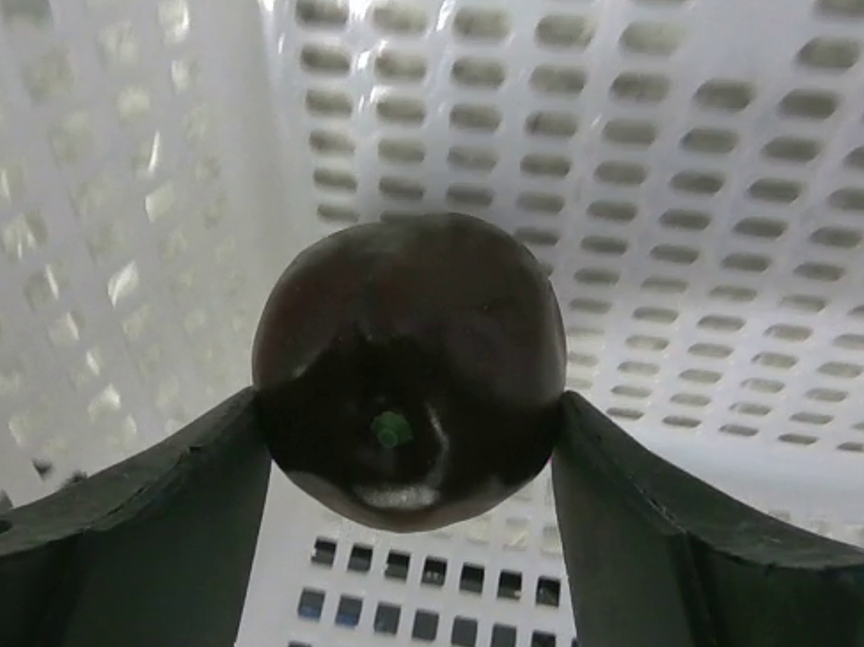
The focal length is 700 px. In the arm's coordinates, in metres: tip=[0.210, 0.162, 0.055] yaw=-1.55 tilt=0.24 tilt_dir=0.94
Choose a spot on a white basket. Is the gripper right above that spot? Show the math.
White basket: at (717, 100)
Spot straight below the gripper: (409, 405)
Gap right in the picture: about 0.053 m
Gap up in the picture: about 0.055 m
Picture right, in the arm's axes = (cos(yaw), sin(yaw)) = (cos(-1.55), sin(-1.55)) = (0.021, -1.000)
Picture up, in the arm's axes = (-sin(yaw), cos(yaw)) = (1.000, 0.021)
Move = gap right * picture right + gap up * picture up = 0.053 * (0.021, -1.000) + 0.055 * (1.000, 0.021) = (0.056, -0.052) m
Goal = tip + move = (0.210, 0.162) + (0.056, -0.052) = (0.266, 0.110) m
Length of the move = sqrt(0.056^2 + (-0.052)^2) = 0.076 m
Lined up (within 0.02 m)? 0.076 >= 0.02, so no
